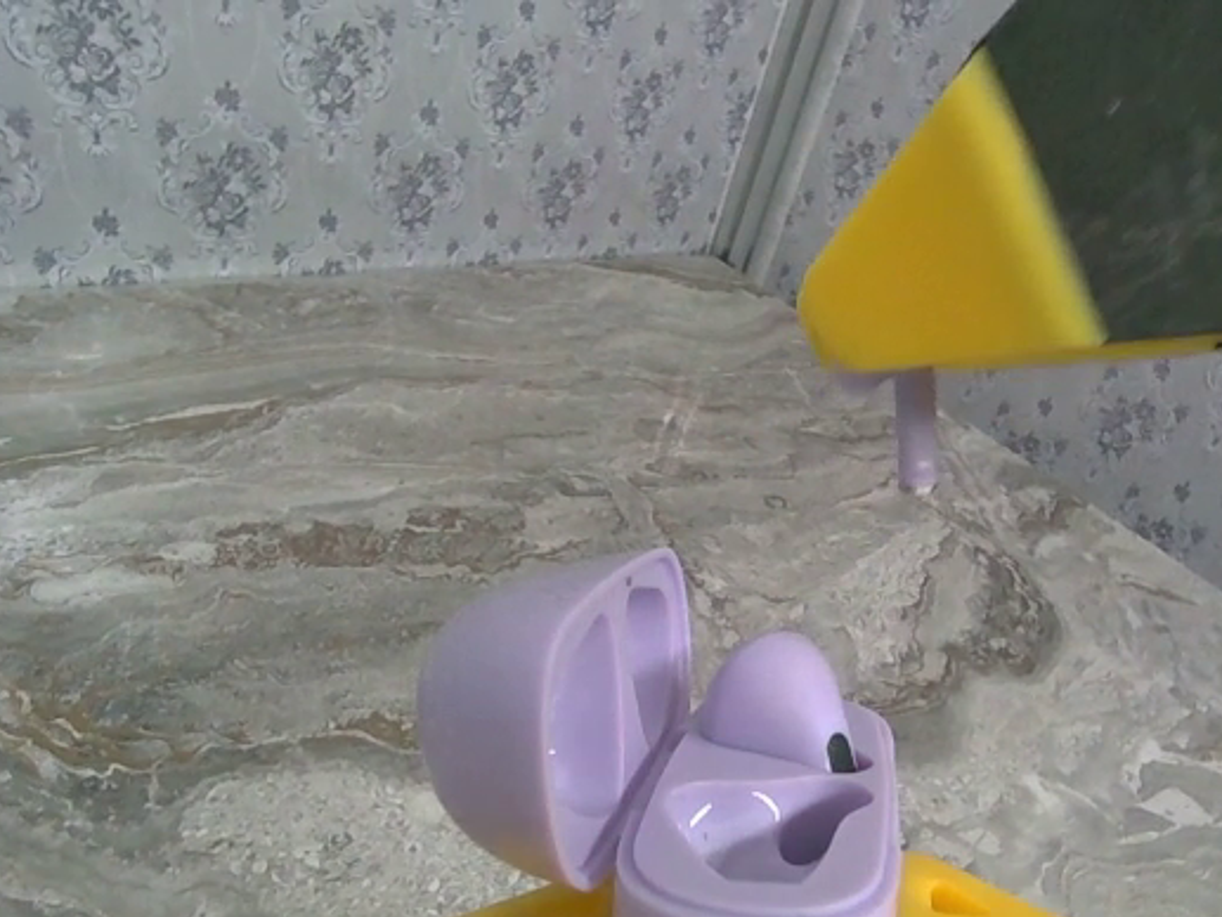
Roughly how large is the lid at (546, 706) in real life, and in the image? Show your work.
Physical span ≈ 2.6 cm
Endpoints: (478, 843), (622, 555)
Apparent span = √((622 − 478)² + (843 − 555)²) = 322 px
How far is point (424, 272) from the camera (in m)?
0.563
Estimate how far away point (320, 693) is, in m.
0.298
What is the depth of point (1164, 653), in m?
0.494
